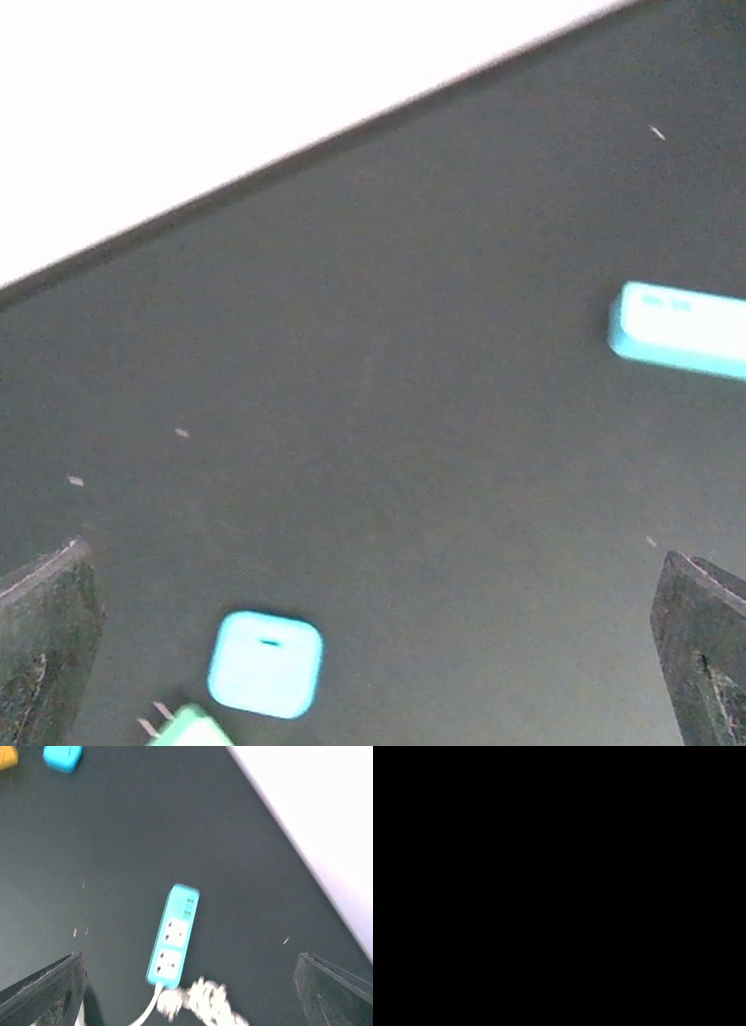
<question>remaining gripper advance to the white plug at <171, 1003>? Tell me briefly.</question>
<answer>0.153 meters along the approach axis.</answer>
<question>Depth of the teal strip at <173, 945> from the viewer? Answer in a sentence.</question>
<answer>The depth is 0.358 meters.</answer>
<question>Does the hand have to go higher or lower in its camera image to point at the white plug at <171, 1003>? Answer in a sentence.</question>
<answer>Shift down.</answer>
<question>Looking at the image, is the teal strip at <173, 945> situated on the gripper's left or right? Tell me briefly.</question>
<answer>My answer: left.</answer>
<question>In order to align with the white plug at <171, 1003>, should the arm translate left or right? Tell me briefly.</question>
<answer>Left, that's it.</answer>
